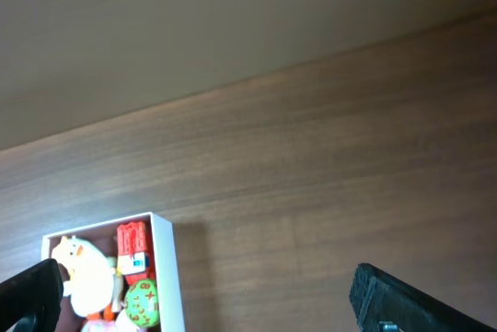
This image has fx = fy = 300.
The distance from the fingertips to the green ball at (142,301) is 36.0 cm.
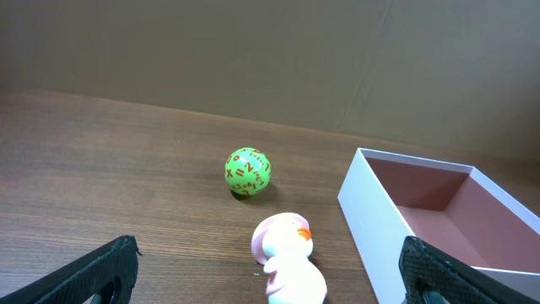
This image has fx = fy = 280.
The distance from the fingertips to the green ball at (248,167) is 25.9 cm.
